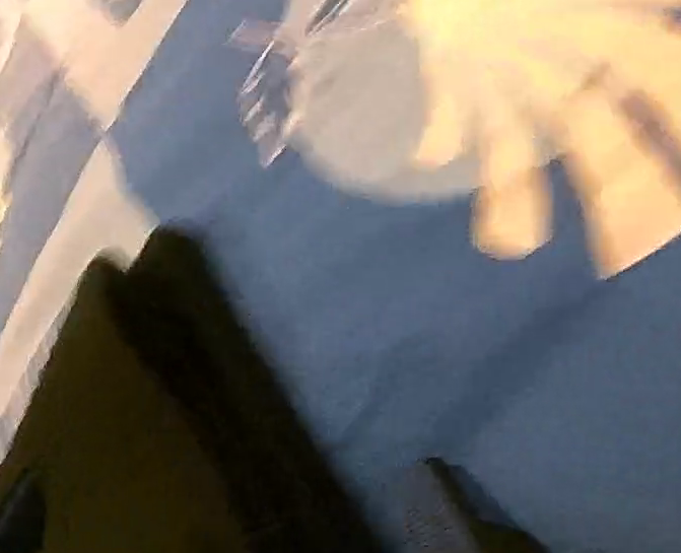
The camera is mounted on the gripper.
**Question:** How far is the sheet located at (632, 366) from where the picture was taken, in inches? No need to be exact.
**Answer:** 3 inches

